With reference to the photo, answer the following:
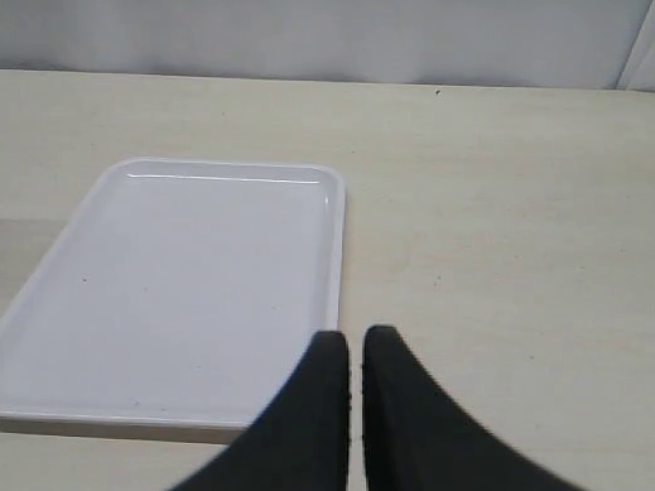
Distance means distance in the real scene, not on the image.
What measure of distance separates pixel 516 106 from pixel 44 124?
0.490m

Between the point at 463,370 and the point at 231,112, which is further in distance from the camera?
the point at 231,112

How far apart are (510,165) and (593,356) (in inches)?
9.26

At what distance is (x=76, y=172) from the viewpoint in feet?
1.764

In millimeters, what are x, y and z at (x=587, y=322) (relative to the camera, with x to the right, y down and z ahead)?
(169, 50, 408)

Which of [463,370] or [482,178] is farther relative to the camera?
[482,178]

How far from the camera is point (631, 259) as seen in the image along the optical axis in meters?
0.465

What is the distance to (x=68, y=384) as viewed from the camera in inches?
13.87

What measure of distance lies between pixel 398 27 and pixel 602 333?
1.365 feet

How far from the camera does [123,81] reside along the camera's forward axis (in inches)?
27.69

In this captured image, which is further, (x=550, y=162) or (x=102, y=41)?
(x=102, y=41)

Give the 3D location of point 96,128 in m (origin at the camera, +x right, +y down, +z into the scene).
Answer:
(-0.225, -0.114, 0.606)

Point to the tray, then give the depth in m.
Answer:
[155,292], 0.415 m

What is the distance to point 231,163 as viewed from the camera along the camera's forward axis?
0.531 m

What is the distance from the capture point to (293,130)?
2.024ft

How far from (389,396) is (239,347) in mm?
299

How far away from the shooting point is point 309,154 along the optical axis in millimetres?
578

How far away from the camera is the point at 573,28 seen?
0.668m
